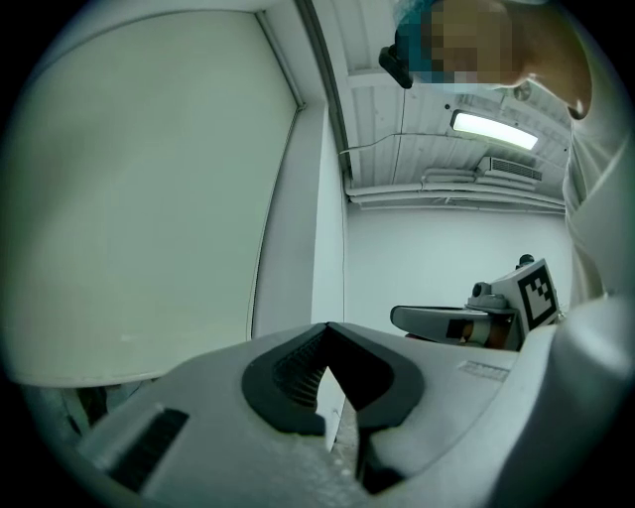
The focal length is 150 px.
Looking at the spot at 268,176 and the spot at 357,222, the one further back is the spot at 357,222.
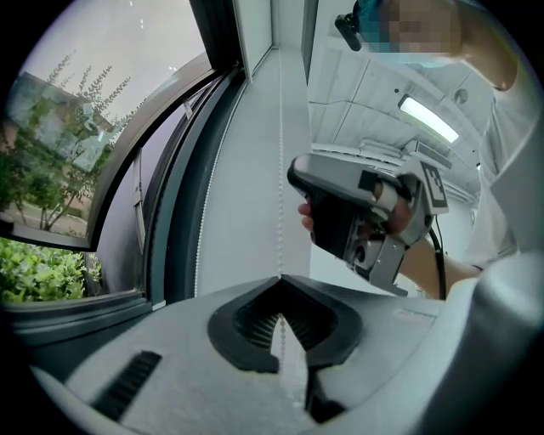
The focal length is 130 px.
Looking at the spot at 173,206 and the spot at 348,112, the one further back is the spot at 348,112.
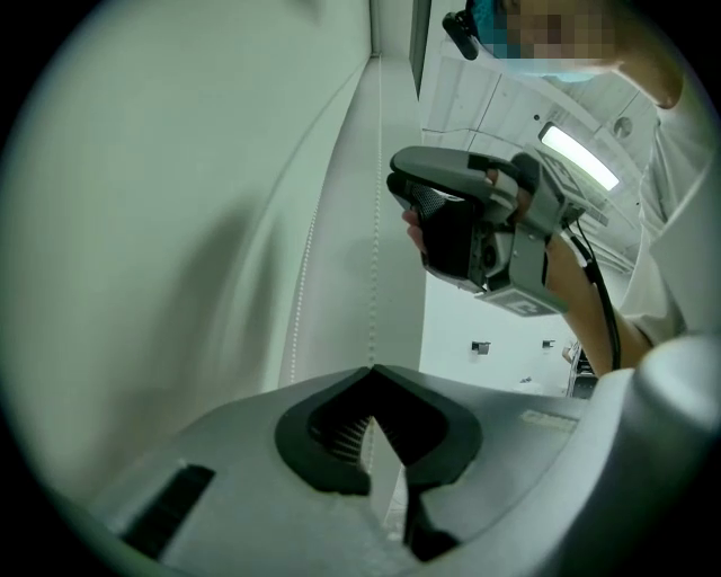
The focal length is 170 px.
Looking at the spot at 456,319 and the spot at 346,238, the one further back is the spot at 456,319.
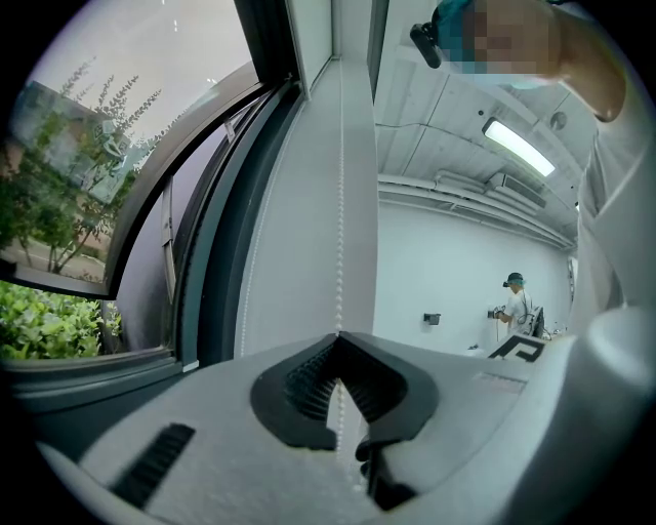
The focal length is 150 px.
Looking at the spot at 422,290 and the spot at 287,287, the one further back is the spot at 422,290.
